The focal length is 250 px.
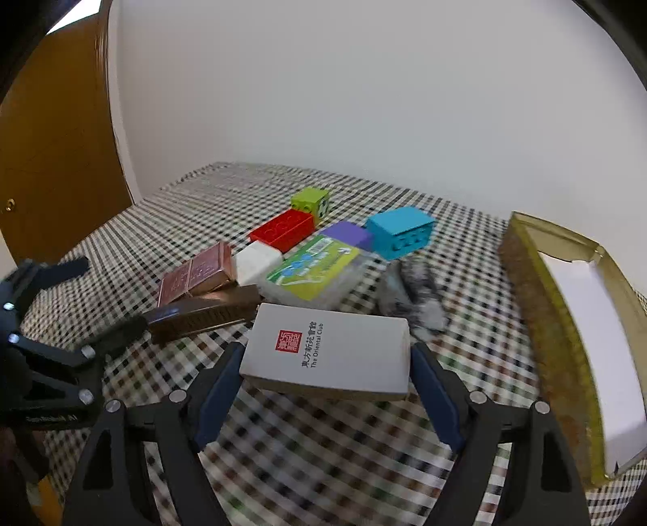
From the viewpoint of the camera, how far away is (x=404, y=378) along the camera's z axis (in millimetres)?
99

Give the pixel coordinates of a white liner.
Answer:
[607, 330]

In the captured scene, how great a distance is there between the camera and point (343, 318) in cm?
11.4

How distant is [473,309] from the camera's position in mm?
198

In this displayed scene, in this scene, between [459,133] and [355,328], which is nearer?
[355,328]

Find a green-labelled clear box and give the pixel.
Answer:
(316, 271)

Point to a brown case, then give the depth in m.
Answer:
(206, 311), 0.184 m

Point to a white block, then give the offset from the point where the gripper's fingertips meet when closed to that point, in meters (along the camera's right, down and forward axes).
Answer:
[259, 263], offset (-0.062, -0.050, 0.098)

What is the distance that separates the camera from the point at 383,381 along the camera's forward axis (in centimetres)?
9.8

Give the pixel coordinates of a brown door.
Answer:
(53, 141)

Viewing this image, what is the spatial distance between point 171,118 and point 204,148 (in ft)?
0.771

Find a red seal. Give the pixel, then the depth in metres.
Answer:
[288,341], 0.108 metres

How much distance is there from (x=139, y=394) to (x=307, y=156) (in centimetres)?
50.8

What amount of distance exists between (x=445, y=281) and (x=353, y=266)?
0.312 ft

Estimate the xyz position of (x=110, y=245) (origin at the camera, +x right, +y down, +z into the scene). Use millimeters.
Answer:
(-370, -56, 311)

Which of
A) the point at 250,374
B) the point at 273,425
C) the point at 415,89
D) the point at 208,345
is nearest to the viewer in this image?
the point at 250,374

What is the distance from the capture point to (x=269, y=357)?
4.09 inches

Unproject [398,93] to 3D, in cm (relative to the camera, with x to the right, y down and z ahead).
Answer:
(12.1, -30.1, 31.2)

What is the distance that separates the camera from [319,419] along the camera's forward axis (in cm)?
13.5

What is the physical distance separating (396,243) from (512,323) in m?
0.144

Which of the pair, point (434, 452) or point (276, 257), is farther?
point (276, 257)

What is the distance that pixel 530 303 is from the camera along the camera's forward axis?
0.562 feet

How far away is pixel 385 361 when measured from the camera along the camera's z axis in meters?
0.103
